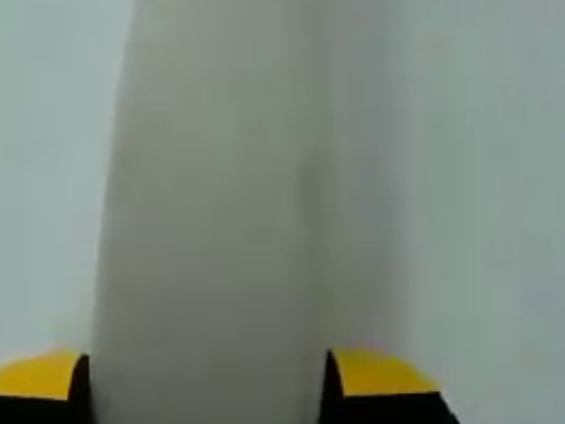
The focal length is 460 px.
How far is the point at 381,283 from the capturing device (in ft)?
0.453

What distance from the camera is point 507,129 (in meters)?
0.153

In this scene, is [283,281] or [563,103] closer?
[283,281]

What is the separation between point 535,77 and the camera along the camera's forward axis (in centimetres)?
16.0

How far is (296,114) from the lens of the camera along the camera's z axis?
11.0cm

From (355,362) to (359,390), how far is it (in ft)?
0.033

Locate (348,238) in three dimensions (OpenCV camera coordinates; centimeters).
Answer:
(2.0, 0.8, 13.9)

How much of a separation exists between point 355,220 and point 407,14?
0.263ft

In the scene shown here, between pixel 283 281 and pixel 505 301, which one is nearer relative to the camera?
pixel 283 281

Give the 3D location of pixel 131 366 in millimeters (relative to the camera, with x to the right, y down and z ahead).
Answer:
(-33, 36, 97)

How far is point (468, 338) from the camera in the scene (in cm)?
13.9

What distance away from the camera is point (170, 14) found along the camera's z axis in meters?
0.108

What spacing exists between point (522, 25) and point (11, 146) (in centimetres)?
20.1

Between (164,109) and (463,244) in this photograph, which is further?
(463,244)

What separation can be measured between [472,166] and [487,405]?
0.270 feet

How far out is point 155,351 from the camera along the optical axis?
0.324 ft

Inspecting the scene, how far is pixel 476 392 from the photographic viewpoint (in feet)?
0.449

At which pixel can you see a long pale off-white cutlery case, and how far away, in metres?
[207, 207], 0.104 metres
